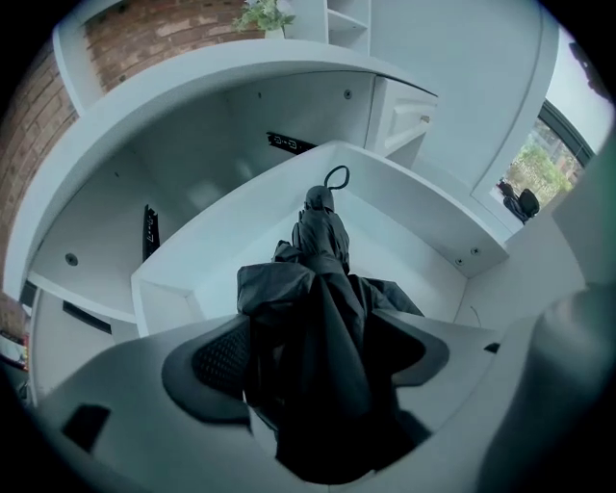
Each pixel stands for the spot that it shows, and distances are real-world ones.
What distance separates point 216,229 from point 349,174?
20.8cm

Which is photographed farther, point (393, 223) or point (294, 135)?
point (294, 135)

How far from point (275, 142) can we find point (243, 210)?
304 mm

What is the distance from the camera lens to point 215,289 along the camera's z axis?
0.546ft

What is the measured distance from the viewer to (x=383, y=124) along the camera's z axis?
0.560ft

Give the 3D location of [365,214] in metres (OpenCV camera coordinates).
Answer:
(0.090, -0.046, 0.219)

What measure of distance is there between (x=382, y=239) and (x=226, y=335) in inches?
8.25

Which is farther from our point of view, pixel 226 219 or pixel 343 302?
pixel 226 219

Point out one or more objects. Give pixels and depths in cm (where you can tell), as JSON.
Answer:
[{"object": "umbrella", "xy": [322, 280]}, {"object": "white inner wall", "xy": [414, 217], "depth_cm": 18.3}]

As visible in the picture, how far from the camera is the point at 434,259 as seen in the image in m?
0.175

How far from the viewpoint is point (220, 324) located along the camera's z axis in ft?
0.278

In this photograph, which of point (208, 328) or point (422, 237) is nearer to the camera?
point (208, 328)

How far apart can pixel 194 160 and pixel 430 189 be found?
2.054ft

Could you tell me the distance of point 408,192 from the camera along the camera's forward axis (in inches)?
6.58

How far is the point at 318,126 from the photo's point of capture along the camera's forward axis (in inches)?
9.09

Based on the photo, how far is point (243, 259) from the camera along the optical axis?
0.189 metres

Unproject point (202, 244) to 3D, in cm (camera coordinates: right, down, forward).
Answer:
(-12.1, 0.1, 14.5)

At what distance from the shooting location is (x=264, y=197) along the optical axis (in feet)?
0.568
